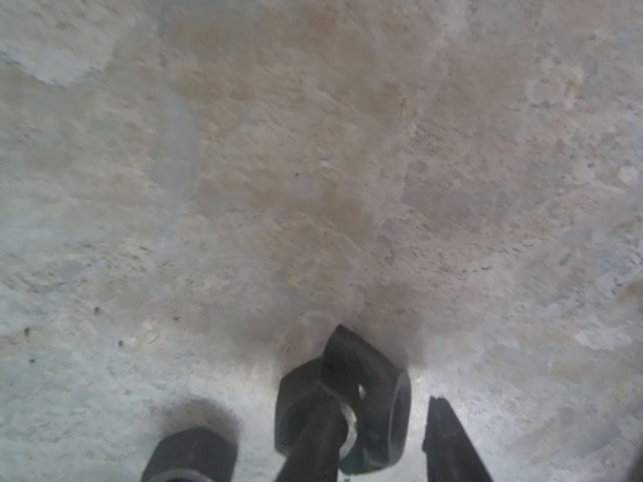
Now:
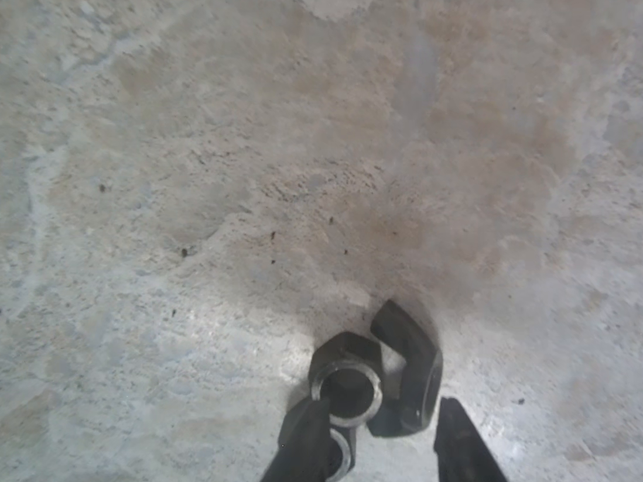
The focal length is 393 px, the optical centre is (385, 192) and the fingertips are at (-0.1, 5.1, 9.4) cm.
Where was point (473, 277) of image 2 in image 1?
[275, 358]
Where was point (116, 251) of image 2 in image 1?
out of view
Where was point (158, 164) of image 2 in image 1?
out of view
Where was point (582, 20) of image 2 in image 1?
[363, 74]
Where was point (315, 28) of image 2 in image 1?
[42, 95]
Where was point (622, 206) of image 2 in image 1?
[432, 271]
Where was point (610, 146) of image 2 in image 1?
[411, 209]
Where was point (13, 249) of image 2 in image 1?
out of view
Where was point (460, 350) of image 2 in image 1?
[270, 436]
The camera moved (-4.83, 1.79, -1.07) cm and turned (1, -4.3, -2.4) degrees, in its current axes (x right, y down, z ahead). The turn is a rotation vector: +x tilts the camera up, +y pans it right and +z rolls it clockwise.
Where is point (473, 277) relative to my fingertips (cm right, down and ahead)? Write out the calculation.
In image 1: (275, 358)
Lens distortion: small
Corrected for the turn = (275, 358) rotated by (-1, 4.3, 2.4) degrees = (299, 359)
Disparity in x = 299 - 473 = -174 px
Pixels from centre = 299 - 385 = -86 px
Depth = (focal length * move right - pixels from centre * move ahead) / disparity = (393 * (-4.83) - (-86) * (-1.07)) / (-174) = (-1898.19 - 92.02) / (-174) = -1990.21 / (-174) = 11.4 cm
Right of the camera ≈ 2.6 cm
Down from the camera ≈ 2.3 cm
Offset = (right, down, depth) - fingertips = (2.6, 2.3, 11.4) - (-0.1, 5.1, 9.4) = (2.7, -2.8, 2.0) cm
Between the fingers? no
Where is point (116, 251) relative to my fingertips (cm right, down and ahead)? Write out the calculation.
In image 1: out of view, so can't triangulate
Depth ≈ 11.0 cm
Right of the camera ≈ -7.5 cm
Down from the camera ≈ 1.5 cm
Offset = (right, down, depth) - fingertips = (-7.5, 1.5, 11.0) - (-0.1, 5.1, 9.4) = (-7.4, -3.6, 1.6) cm
Between the fingers? no
